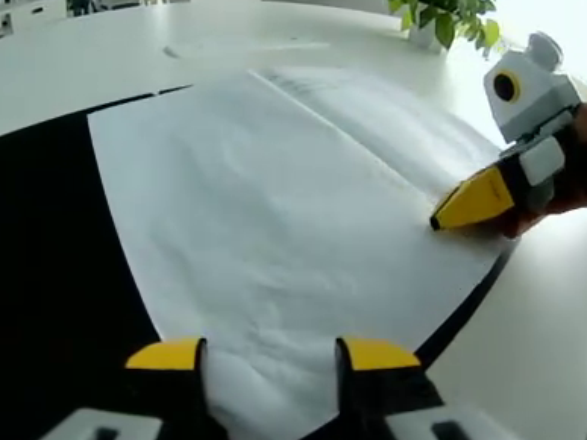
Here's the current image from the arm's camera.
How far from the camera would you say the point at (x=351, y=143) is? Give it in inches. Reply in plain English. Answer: The camera is separated from the point at (x=351, y=143) by 9.7 in.
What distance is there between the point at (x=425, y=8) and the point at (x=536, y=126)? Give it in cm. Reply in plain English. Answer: The distance separating the point at (x=425, y=8) and the point at (x=536, y=126) is roughly 68.6 cm.
